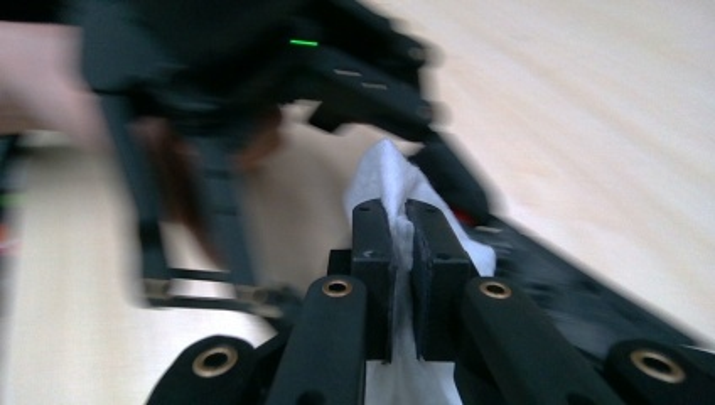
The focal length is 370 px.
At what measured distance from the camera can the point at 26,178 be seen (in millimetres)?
207

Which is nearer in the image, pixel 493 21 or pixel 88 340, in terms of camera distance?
pixel 88 340

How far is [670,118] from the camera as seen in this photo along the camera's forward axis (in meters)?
0.209

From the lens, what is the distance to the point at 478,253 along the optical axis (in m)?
0.096

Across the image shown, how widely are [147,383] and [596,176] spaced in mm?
222

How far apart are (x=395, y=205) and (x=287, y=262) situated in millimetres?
88

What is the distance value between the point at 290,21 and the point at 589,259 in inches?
5.97

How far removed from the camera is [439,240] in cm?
7.9

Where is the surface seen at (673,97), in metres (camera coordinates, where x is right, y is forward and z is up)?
(0.192, 0.221, 0.064)

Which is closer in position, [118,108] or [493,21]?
[118,108]

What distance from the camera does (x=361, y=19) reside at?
0.125m

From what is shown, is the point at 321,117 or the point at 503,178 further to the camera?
the point at 503,178

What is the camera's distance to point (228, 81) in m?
0.106

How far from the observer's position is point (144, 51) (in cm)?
9.5

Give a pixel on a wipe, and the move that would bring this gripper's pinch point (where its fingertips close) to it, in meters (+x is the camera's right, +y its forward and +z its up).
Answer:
(383, 181), offset (-0.002, -0.019, 0.012)

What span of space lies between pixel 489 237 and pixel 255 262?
0.067 metres

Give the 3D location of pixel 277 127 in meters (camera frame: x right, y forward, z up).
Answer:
(-0.032, 0.148, 0.030)

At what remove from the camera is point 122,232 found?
0.589 feet
